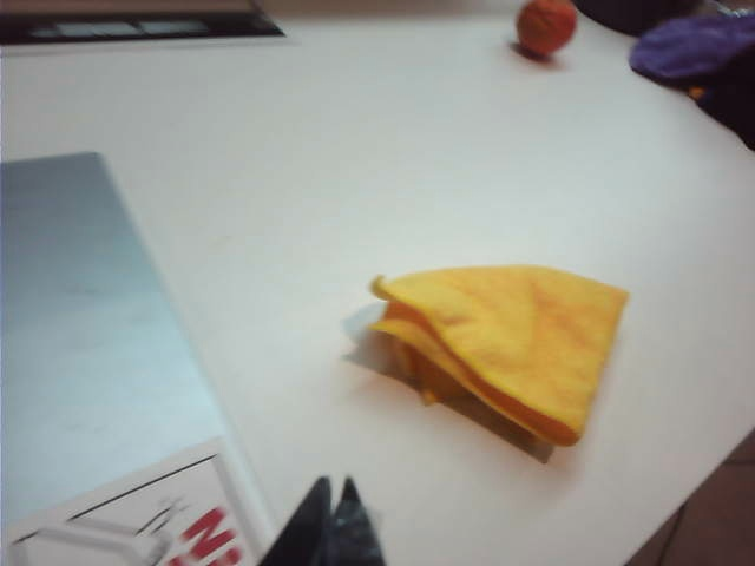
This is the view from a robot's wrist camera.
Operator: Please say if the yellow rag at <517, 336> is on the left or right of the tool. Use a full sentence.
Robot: To line up with the yellow rag at <517, 336>, the gripper must shift right.
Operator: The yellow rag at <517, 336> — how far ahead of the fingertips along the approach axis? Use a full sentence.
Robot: Looking down the gripper's axis, the fingertips are behind the yellow rag at <517, 336> by 20.9 cm.
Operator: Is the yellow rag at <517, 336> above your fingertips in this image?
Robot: Yes.
